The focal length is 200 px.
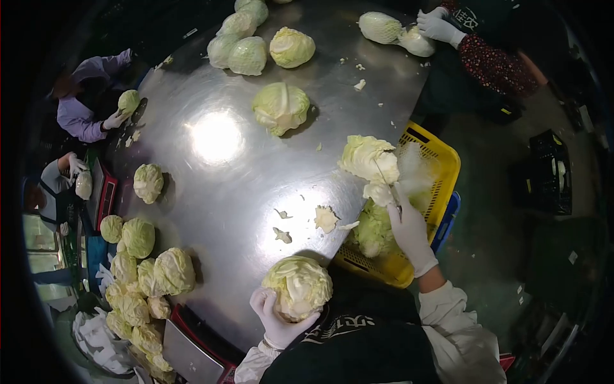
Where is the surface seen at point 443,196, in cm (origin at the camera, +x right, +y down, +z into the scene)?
(47.6, -0.1, 70.3)

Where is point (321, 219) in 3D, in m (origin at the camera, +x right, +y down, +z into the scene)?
(-0.013, 0.051, 0.442)

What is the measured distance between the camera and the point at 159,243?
0.51 m

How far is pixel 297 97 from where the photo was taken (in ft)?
1.29

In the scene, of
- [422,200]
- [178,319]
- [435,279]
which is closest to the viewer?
[435,279]

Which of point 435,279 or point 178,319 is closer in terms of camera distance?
point 435,279

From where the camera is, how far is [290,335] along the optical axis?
30.4 cm

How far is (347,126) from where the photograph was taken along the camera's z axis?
0.47 m

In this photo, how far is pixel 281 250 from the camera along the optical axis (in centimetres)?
45.4

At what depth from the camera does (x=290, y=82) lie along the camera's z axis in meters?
0.52

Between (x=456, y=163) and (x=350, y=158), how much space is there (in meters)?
0.58

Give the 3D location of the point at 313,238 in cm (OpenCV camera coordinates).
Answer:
(-3.2, 9.6, 44.9)

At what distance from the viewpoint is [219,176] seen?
1.576 feet

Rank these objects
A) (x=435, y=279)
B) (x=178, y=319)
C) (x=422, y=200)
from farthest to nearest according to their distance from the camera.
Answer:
(x=422, y=200), (x=178, y=319), (x=435, y=279)

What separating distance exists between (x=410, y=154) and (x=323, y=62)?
1.747 ft

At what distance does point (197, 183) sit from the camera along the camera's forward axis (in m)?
0.49

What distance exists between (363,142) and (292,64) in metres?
0.33

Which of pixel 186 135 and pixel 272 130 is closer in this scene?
pixel 272 130

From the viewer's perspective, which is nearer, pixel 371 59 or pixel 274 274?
pixel 274 274

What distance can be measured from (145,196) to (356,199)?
2.194ft

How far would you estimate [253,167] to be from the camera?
472 millimetres

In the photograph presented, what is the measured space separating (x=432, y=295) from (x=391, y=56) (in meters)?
0.69

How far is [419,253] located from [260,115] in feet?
1.43
